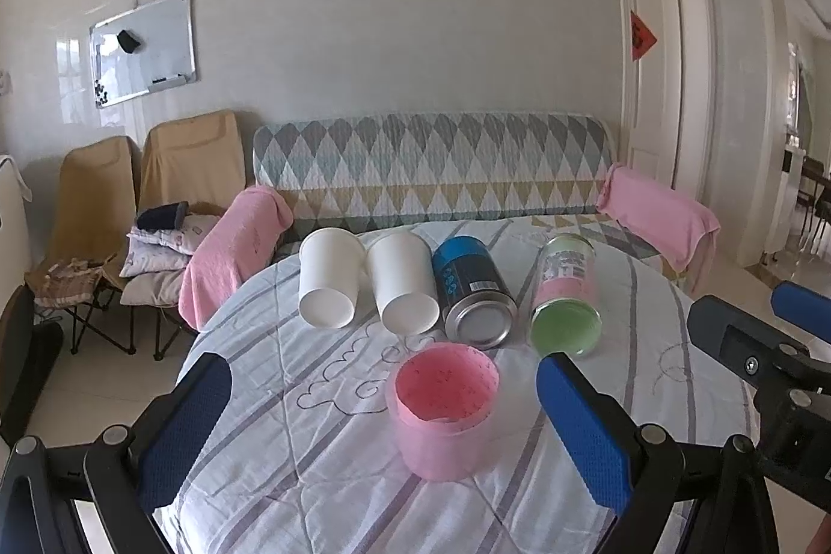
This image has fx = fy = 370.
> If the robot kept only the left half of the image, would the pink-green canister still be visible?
no
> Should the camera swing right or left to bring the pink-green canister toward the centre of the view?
right
